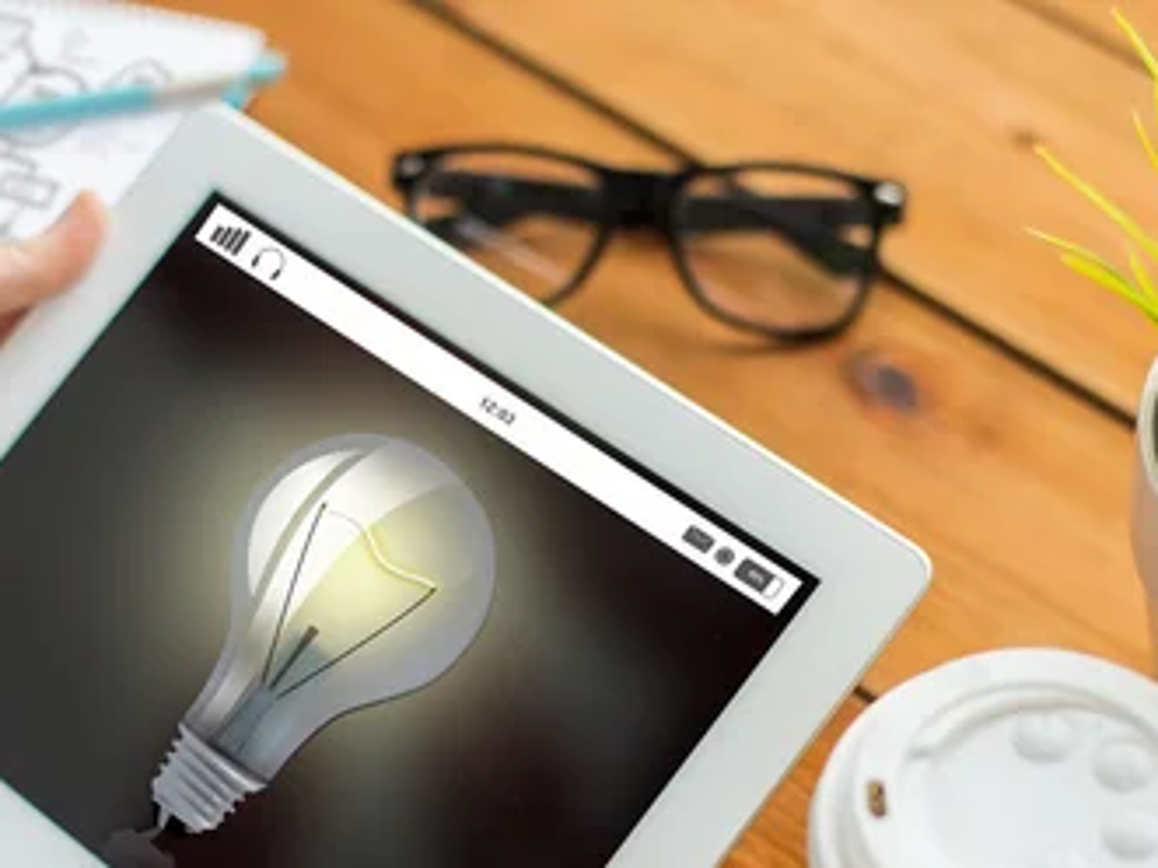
Prompt: Report the depth value at the eyeglass lens @ (774, 246).
Response: 94.0 centimetres.

Prompt: I want to know how far the surface at (1100, 75) is from the camera.
Response: 95.7 centimetres.

Prompt: Give me the range from the camera to the eyeglasses.
Response: 94.4 centimetres.

Prompt: what is distance of the tablet computer to the camera
Response: 81.0 centimetres.

